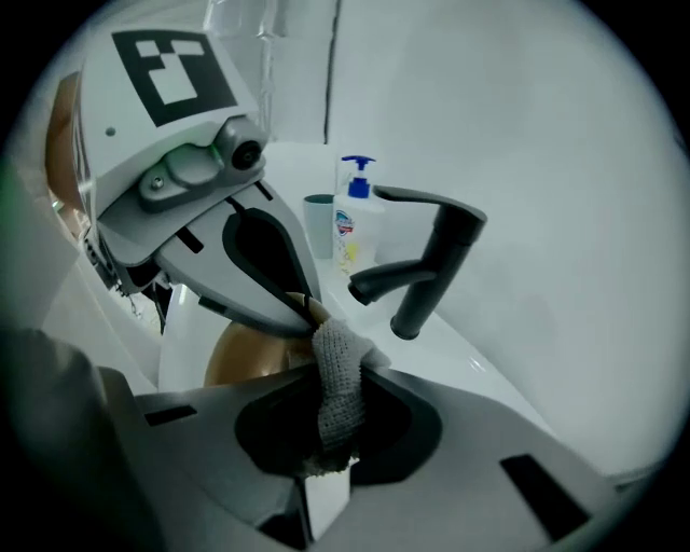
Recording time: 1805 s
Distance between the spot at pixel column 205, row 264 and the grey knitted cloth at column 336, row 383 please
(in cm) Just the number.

8.6

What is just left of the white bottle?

A pale green cup

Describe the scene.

A wide-angle view shows grey gripper parts over a white sink, with a grey knitted cloth between them. Behind are a dark faucet, a white pump bottle with a blue top and a pale green cup. Another gripper-like device with a black and white marker is at the upper left.

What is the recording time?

The recording time is 1805 s.

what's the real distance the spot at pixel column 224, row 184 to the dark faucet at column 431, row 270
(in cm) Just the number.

16.8

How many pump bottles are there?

There is one pump bottle.

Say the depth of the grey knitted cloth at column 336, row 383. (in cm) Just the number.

7.4

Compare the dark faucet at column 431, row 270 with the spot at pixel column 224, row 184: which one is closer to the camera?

spot at pixel column 224, row 184

